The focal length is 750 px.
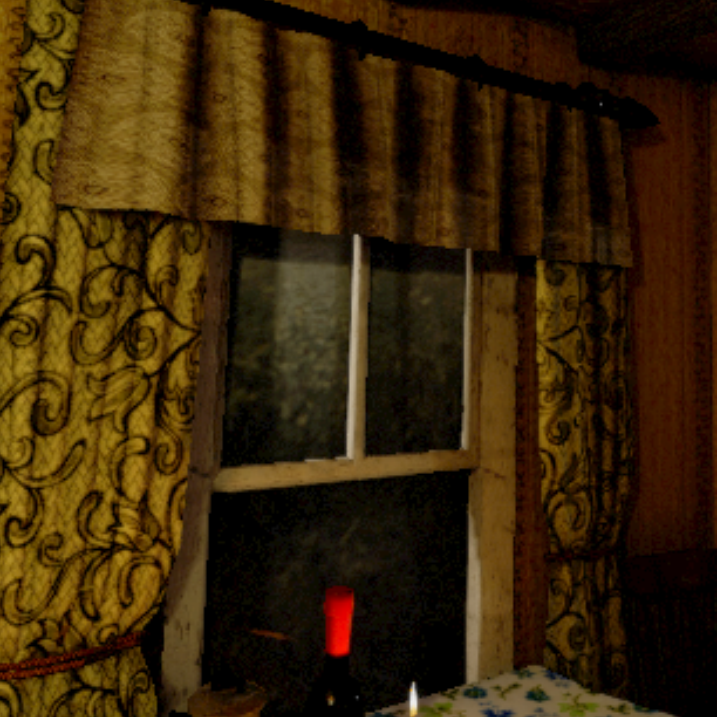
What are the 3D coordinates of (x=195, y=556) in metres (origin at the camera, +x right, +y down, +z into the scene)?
(-0.38, 0.46, 1.89)

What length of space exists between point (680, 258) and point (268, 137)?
1.82 metres

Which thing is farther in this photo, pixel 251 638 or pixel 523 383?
pixel 523 383

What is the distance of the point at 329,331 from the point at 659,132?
5.19ft

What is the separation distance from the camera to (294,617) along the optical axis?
2.11 m

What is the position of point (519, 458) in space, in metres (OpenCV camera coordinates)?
(0.52, 0.31, 2.41)

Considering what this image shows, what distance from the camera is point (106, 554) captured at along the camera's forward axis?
1639mm

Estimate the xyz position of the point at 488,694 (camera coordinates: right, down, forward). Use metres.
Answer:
(0.35, 0.87, 2.08)

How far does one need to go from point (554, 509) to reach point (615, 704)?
52 cm

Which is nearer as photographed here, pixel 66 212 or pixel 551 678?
pixel 66 212

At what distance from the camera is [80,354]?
1.60 m

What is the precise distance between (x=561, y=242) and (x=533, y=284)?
0.24 m

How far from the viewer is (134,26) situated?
5.06 ft

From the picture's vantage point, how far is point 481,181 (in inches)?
79.2

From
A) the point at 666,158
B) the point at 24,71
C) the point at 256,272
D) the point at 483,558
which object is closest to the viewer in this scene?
the point at 24,71

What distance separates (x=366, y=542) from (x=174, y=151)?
1210 mm

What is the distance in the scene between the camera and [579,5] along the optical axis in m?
2.32

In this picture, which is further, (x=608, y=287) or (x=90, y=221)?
(x=608, y=287)

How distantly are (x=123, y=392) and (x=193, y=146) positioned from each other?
55 cm

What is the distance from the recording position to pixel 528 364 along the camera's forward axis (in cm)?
241

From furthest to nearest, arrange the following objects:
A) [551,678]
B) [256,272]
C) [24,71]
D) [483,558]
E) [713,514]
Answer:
[713,514]
[483,558]
[551,678]
[256,272]
[24,71]

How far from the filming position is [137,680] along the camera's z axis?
171 cm

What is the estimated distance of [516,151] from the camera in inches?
82.8
